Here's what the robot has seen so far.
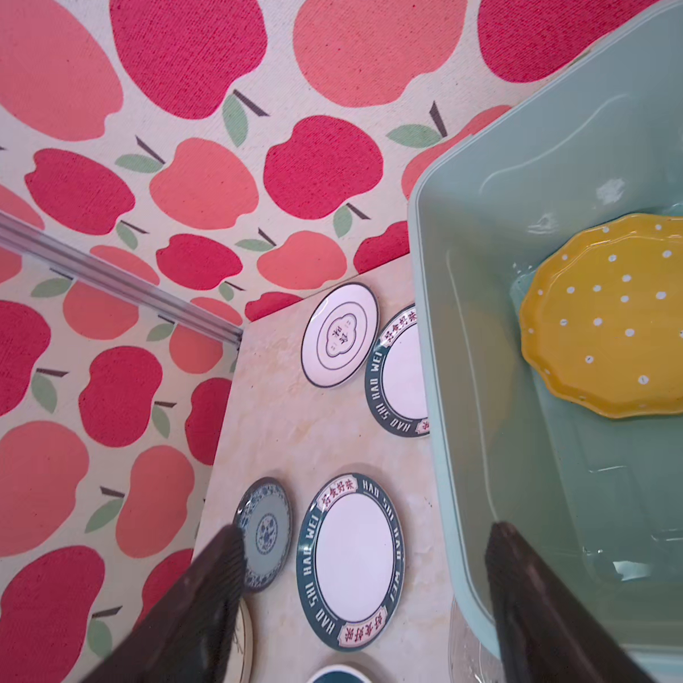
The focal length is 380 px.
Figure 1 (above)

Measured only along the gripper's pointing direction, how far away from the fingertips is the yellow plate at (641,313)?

26.4 cm.

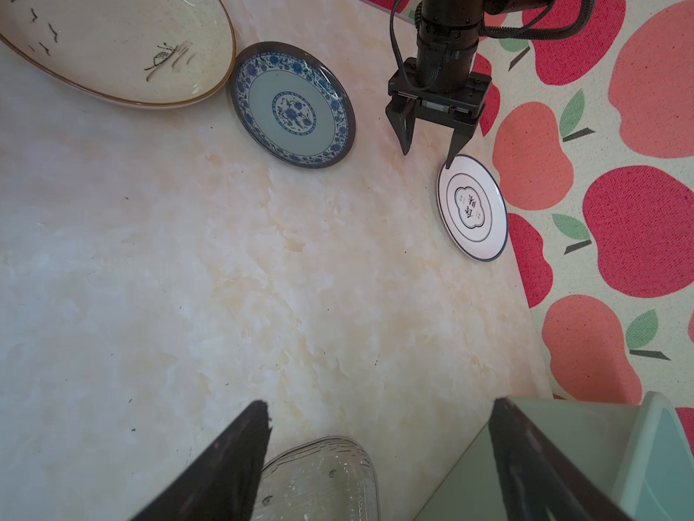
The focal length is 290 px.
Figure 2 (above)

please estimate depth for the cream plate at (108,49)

26.1 cm.

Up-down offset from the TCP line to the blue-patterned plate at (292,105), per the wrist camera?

Up by 7.3 cm.

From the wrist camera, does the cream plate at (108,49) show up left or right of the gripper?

Left.

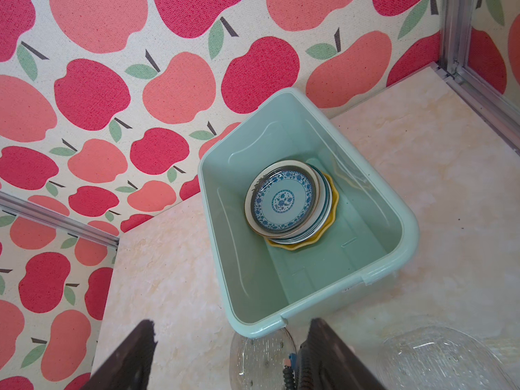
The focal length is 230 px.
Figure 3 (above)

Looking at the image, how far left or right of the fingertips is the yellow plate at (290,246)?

Right by 13.2 cm.

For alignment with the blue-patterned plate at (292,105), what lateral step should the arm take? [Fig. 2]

Left by 10.2 cm.

